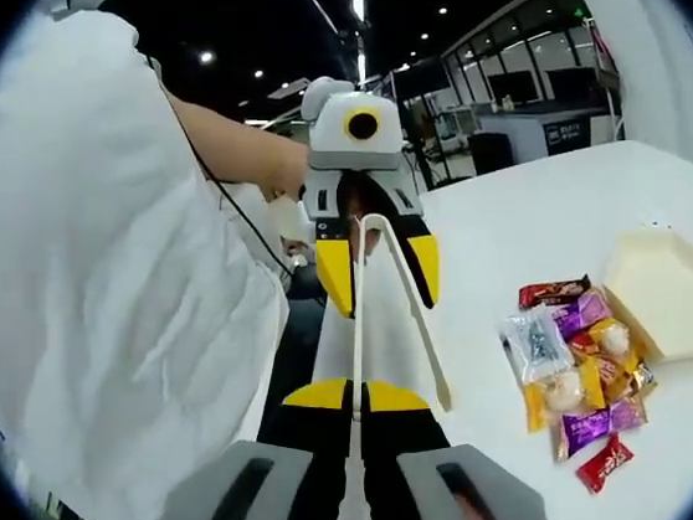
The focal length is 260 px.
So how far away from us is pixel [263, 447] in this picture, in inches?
2.2 inches
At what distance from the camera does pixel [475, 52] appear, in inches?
124.6 inches
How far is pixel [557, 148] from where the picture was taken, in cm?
147.7 centimetres
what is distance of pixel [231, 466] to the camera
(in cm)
4.5 centimetres
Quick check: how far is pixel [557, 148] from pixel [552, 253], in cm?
206.1 centimetres
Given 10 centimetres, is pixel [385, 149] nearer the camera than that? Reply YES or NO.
NO
